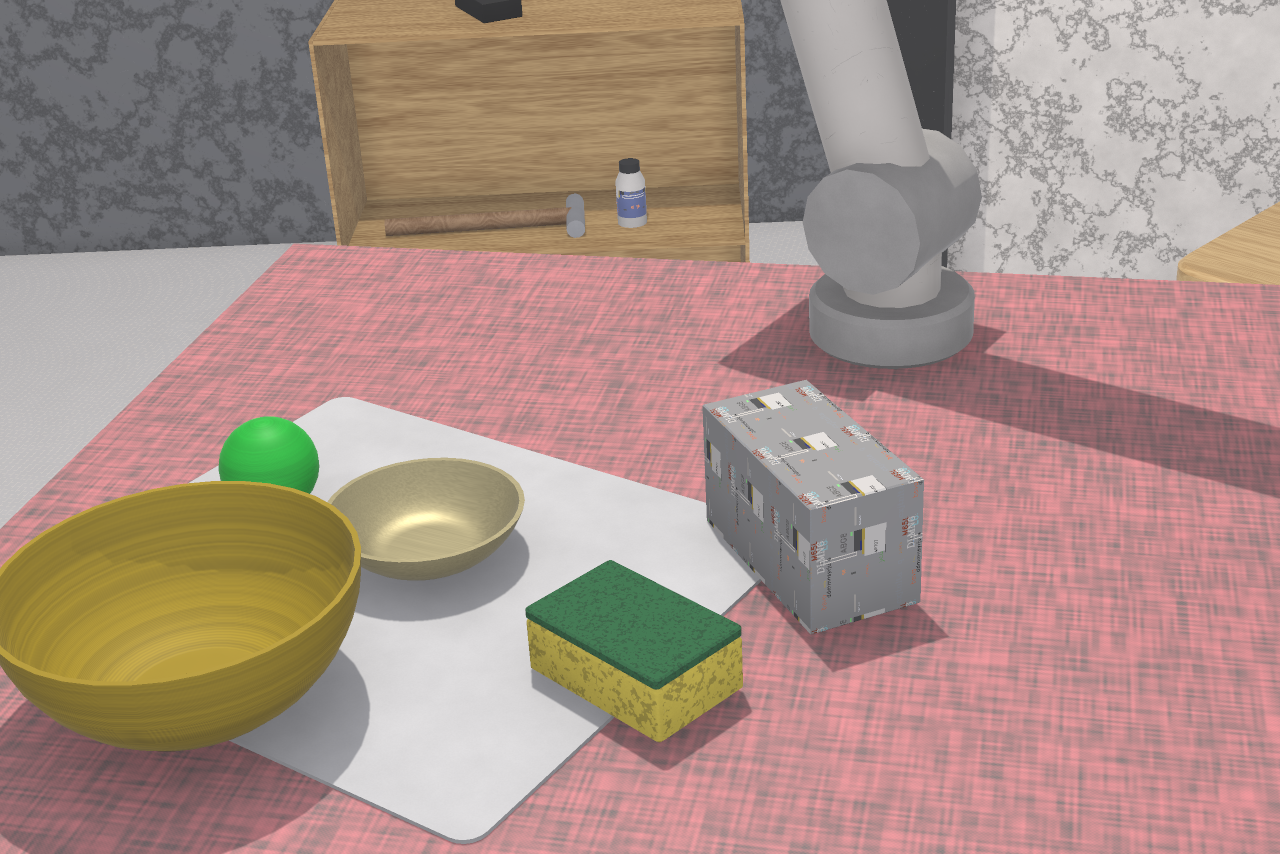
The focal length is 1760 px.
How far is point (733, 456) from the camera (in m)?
0.927
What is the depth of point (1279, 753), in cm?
79.0
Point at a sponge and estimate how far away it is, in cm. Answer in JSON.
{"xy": [635, 649], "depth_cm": 81.9}
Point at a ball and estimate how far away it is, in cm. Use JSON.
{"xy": [270, 454], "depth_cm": 98.5}
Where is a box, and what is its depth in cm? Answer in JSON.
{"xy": [813, 505], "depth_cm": 85.3}
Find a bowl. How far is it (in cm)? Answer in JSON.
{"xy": [179, 612], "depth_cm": 90.6}
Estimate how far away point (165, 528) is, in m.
0.910
